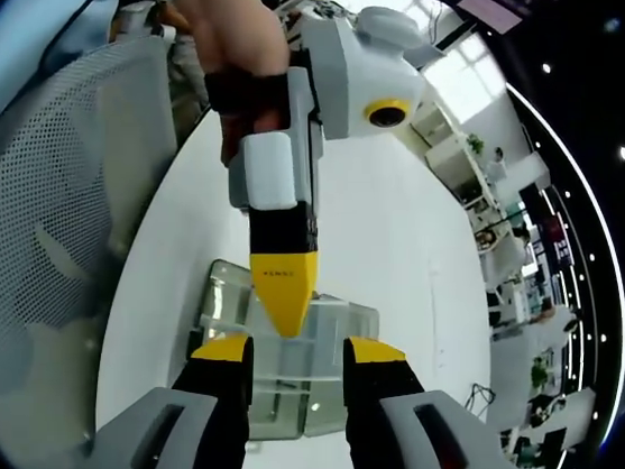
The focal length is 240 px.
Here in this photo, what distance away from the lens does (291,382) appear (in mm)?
214

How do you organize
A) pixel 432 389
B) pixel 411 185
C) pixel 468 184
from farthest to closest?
pixel 468 184 → pixel 411 185 → pixel 432 389

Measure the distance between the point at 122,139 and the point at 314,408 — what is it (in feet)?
1.093

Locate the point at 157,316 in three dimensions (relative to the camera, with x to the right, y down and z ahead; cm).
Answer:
(-14.3, 7.8, 17.8)

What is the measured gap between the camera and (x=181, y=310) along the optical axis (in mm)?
195

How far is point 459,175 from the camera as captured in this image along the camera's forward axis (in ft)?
10.765

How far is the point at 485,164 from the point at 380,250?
178.04 inches

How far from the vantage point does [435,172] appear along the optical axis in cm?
332.8

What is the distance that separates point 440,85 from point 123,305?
5289 millimetres

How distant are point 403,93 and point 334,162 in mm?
347

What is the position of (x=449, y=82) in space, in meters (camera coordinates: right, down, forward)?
(2.769, -2.989, 3.419)

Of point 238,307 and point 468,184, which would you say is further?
point 468,184

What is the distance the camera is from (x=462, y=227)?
0.894 meters

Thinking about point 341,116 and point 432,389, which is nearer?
point 341,116

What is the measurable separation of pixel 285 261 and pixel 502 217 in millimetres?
4100

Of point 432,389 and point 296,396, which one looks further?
point 432,389

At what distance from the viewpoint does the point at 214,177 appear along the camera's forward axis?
0.273m

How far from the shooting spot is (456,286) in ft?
1.994

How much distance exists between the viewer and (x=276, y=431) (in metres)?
0.170

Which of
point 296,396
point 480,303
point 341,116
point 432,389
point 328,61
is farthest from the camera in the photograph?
point 480,303

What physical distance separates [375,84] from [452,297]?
643 mm

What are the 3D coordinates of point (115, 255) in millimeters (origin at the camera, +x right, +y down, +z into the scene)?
(-196, 21, 176)

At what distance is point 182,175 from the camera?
9.69 inches
